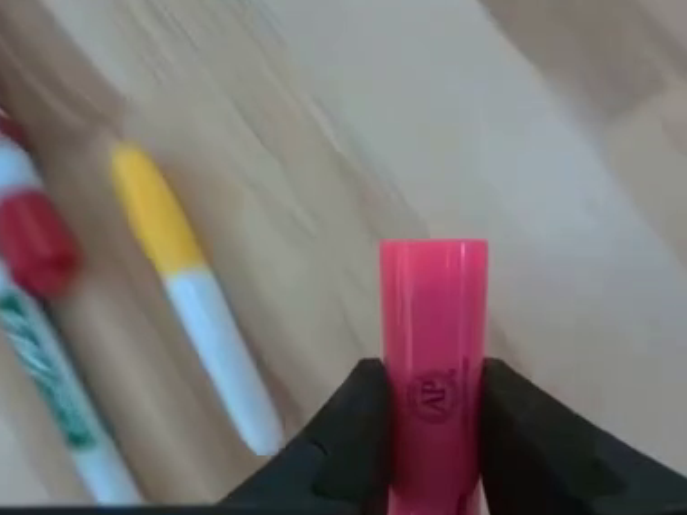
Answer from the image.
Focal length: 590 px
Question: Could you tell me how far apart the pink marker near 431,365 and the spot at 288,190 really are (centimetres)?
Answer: about 7.8 centimetres

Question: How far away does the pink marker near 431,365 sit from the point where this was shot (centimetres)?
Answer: about 8.8 centimetres

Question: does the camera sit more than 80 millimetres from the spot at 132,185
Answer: yes

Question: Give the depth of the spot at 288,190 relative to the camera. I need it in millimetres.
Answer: about 153 millimetres

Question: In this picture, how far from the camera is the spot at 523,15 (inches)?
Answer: about 5.6 inches

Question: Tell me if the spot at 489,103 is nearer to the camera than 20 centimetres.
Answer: yes

